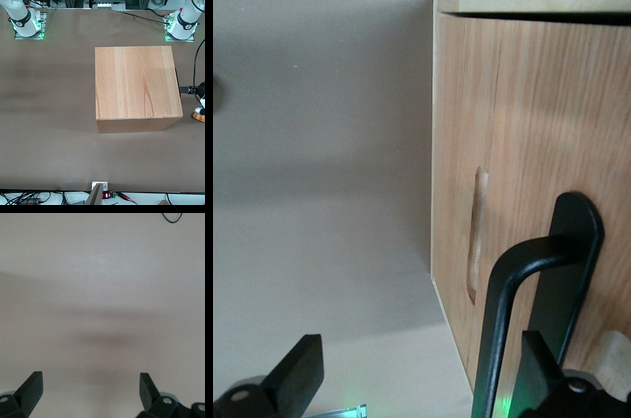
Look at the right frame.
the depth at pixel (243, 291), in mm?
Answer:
roughly 424 mm
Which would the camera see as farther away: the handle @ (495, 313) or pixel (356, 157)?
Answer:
pixel (356, 157)
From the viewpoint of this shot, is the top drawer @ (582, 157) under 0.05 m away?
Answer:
no
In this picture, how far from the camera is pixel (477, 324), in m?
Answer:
roughly 0.277 m
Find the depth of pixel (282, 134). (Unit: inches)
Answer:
roughly 13.5 in
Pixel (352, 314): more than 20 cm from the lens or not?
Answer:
yes
